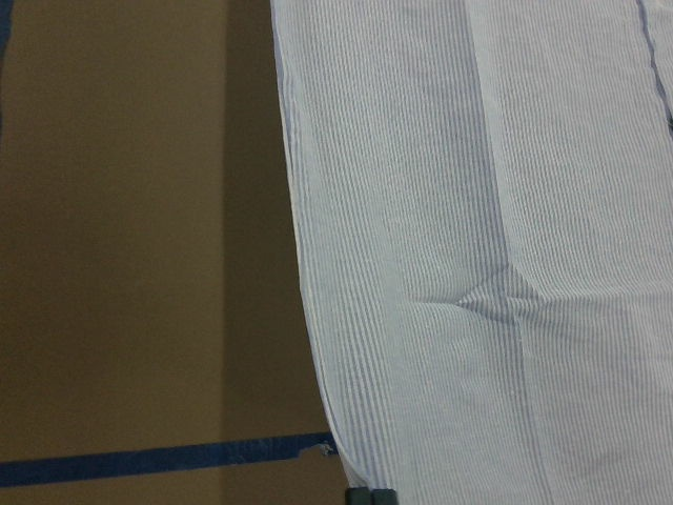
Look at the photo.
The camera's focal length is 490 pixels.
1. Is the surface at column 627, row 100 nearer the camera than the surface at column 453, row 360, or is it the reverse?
the surface at column 453, row 360
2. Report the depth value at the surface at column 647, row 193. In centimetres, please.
approximately 28.7 cm
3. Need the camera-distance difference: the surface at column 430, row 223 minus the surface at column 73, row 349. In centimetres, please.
approximately 4.0 cm
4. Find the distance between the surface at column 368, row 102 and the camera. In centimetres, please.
approximately 26.3 cm
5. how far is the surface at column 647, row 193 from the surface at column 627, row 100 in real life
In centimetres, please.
approximately 6.0 cm
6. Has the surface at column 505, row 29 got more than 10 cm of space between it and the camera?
yes
